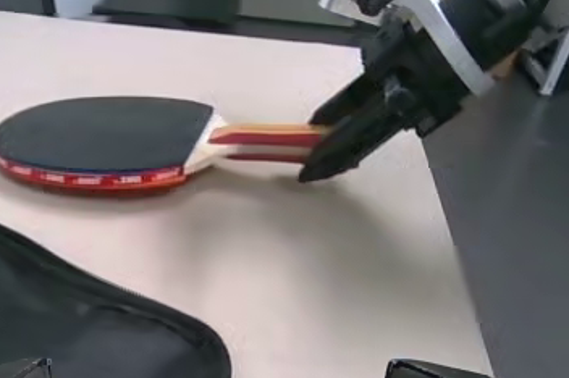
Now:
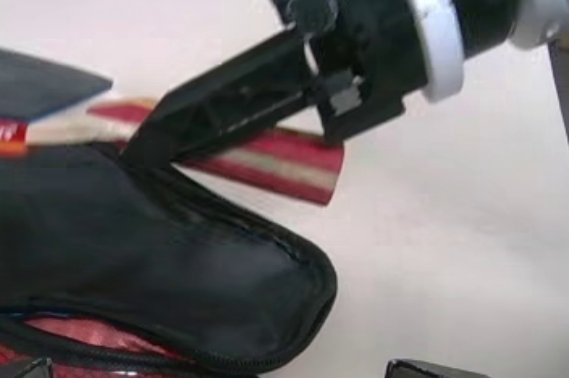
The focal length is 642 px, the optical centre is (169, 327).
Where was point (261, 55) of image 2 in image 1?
moved
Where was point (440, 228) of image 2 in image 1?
[327, 289]
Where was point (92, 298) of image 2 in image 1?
out of view
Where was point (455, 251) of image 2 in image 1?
[343, 312]
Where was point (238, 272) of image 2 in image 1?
[130, 365]
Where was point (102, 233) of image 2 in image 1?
out of view
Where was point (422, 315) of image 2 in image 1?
out of view
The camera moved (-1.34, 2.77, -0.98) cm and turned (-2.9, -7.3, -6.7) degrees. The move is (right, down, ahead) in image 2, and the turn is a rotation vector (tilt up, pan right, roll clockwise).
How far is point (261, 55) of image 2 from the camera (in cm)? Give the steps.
Match in image 1: it moved, so can't triangulate
Depth ≈ 20.6 cm
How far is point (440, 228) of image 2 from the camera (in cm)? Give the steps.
Match in image 1: (327, 289)
Lens distortion: small
Corrected for the turn = (327, 289) rotated by (2.9, 7.3, 6.7) degrees = (423, 279)
Parallax in y = 279 - 228 = 51 px
Pixels from centre = 279 - 327 = -48 px
Depth = (focal length * move down - pixels from centre * move ahead) / parallax = (642 * 2.77 - (-48) * (-0.98)) / 51 = (1778.34 - 47.04) / 51 = 1731.3 / 51 = 33.9 cm
